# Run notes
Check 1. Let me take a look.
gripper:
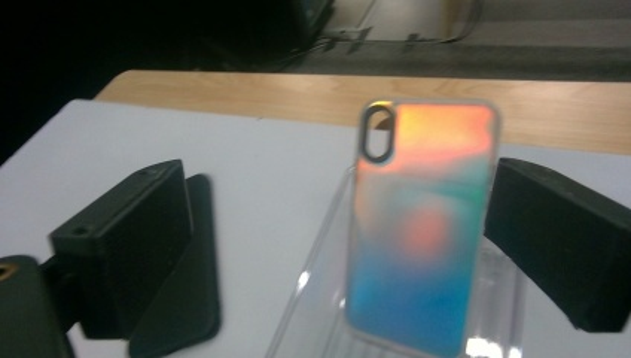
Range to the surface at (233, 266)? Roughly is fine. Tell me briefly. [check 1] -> Its depth is about 271 millimetres.
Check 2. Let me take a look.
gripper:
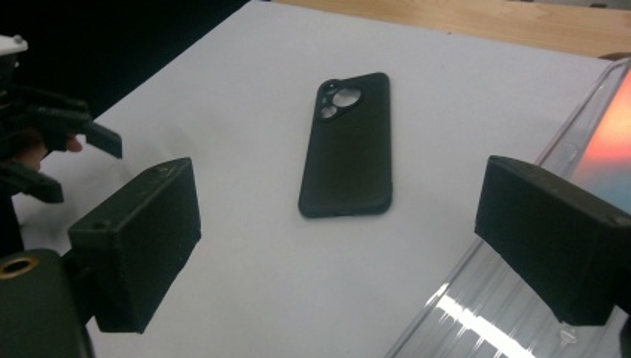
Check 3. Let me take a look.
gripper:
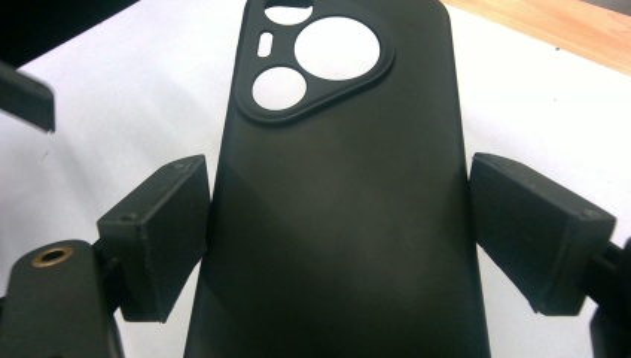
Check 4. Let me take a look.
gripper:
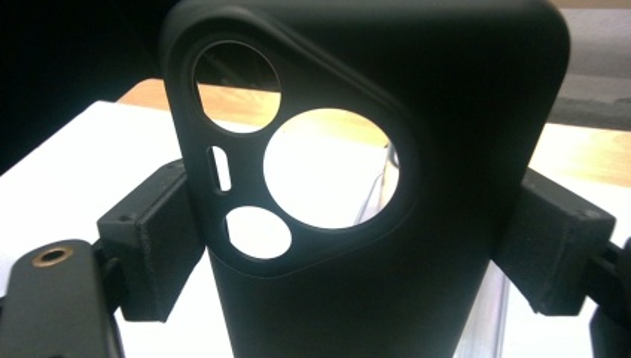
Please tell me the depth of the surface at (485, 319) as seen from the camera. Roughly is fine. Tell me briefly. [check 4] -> 235 millimetres from the camera.
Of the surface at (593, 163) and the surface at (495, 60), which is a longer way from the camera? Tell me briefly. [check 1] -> The surface at (495, 60), I'd say.
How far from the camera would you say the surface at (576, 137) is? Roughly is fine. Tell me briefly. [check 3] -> I'd estimate 218 millimetres.
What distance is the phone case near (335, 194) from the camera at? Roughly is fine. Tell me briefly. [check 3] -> The camera is 89 millimetres from the phone case near (335, 194).
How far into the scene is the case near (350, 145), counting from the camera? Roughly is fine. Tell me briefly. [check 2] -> It's 289 millimetres away.
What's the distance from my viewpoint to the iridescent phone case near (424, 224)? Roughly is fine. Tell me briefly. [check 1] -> It's 173 millimetres away.
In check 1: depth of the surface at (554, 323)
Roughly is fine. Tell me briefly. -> 183 millimetres, roughly.
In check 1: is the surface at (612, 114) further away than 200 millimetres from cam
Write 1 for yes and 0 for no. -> 1
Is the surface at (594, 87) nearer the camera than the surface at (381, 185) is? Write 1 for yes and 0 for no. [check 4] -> 0
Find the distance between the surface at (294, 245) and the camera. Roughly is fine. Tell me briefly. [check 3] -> Estimated at 84 millimetres.
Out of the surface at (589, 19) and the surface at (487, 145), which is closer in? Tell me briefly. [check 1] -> The surface at (487, 145) is nearer.
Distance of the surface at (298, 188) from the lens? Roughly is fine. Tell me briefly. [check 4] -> 359 millimetres from the camera.
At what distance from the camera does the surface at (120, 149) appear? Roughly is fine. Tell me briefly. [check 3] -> That's 280 millimetres.
